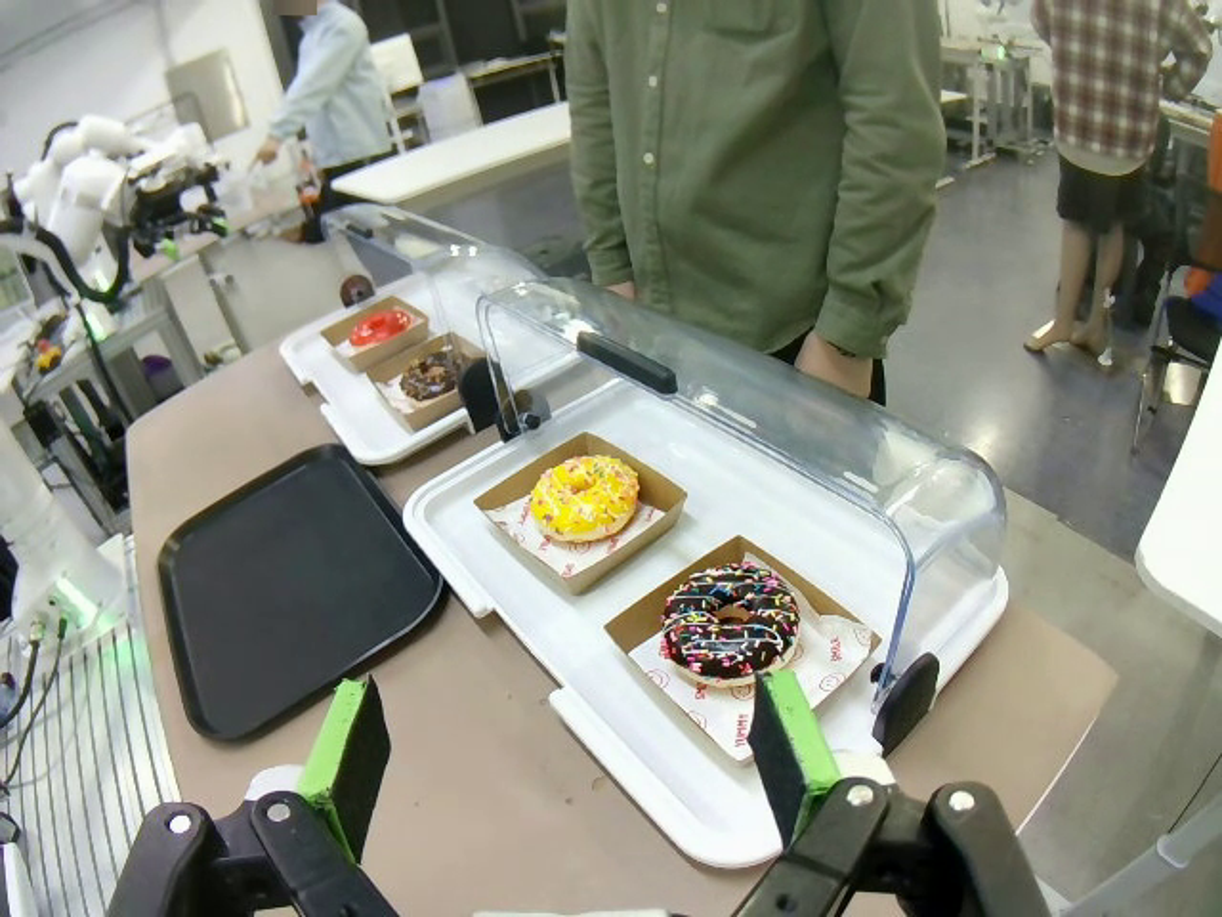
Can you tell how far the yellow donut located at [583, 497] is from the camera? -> About 57 cm
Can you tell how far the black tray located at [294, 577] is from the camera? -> About 61 cm
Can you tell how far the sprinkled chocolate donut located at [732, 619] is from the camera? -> About 44 cm
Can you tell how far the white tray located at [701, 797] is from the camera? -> About 38 cm
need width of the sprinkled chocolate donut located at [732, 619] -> About 9 cm
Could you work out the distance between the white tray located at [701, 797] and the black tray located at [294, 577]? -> About 43 cm
